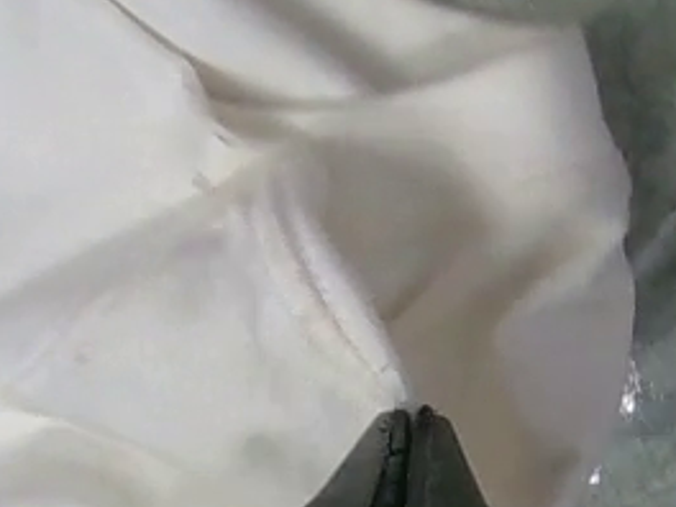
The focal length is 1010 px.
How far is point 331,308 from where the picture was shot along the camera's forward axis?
0.180 meters

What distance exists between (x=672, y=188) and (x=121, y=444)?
0.125 meters

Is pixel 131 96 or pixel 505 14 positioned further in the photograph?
pixel 131 96

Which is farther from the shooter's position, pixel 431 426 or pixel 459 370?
pixel 459 370

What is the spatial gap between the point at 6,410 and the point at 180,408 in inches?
1.92

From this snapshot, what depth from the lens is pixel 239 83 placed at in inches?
7.47

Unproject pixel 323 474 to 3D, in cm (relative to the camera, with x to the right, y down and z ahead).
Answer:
(-0.3, 4.4, 19.7)

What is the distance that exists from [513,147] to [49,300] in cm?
10.4

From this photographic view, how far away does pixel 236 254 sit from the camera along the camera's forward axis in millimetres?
192

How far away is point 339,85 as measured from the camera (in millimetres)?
184

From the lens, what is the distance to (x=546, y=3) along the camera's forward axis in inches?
6.75

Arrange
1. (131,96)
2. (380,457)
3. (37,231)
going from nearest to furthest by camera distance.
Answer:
1. (380,457)
2. (131,96)
3. (37,231)

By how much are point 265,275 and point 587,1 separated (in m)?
0.075

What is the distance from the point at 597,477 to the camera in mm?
191

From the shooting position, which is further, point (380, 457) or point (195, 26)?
point (195, 26)

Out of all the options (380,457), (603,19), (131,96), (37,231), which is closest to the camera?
(380,457)

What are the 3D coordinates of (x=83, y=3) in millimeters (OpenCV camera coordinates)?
(-46, -46, 193)

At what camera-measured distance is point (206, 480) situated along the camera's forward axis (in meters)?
0.212

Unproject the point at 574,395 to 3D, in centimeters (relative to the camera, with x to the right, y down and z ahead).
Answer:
(4.3, 2.6, 17.8)

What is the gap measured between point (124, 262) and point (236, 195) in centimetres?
3.1

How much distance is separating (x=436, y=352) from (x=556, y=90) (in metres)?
0.050

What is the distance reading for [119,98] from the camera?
197 millimetres

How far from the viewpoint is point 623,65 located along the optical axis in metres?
0.169
